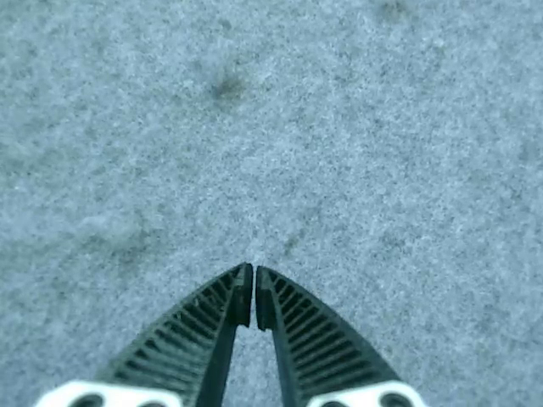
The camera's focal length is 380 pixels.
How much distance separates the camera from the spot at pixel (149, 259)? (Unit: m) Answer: Maybe 0.153 meters.
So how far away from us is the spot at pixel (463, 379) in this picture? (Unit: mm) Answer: Somewhere near 144 millimeters.
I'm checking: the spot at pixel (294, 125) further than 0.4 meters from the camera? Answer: nope
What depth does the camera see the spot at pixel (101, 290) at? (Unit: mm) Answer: Approximately 148 millimeters.
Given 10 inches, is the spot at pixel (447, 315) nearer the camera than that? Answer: yep
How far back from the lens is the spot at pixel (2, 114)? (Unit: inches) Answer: About 6.7 inches.
